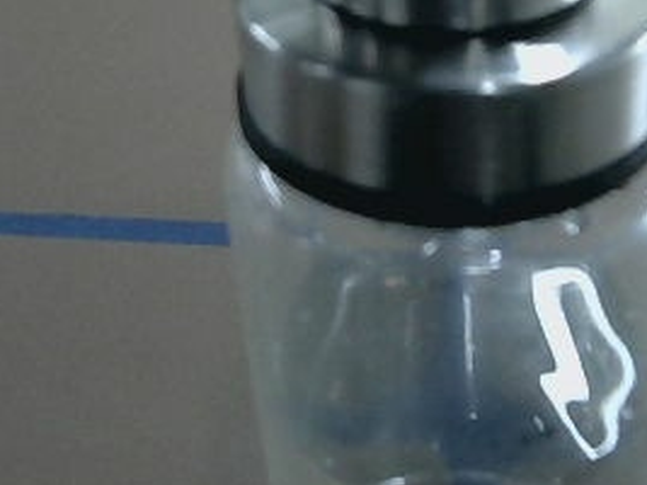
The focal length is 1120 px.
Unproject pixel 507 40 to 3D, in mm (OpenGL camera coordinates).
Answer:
(19, 21, -113)

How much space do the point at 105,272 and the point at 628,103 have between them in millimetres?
237

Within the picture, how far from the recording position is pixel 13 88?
0.410 metres

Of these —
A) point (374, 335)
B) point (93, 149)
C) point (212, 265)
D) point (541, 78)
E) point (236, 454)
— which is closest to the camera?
point (541, 78)

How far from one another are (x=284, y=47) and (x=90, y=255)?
23.5 centimetres

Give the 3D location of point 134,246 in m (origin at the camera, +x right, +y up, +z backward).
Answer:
(-0.056, -0.001, -0.342)

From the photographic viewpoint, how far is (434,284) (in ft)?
0.408

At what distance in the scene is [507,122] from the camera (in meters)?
0.111

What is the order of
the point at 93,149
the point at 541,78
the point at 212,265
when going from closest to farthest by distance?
the point at 541,78, the point at 212,265, the point at 93,149

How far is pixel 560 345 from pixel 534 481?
0.021m

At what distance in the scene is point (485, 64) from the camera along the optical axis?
110mm

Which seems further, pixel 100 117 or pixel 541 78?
pixel 100 117

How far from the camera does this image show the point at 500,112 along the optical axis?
0.110 m

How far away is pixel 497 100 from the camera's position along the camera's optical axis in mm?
109

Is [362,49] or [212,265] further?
[212,265]

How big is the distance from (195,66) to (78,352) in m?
0.140

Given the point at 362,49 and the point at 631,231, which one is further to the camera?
the point at 631,231

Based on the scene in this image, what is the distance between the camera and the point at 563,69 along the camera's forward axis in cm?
11.1

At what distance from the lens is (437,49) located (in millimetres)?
112

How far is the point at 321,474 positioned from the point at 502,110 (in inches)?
2.43

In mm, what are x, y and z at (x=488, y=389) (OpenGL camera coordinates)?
(19, -17, -134)

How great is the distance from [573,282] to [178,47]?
31.6cm

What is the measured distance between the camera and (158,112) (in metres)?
0.393
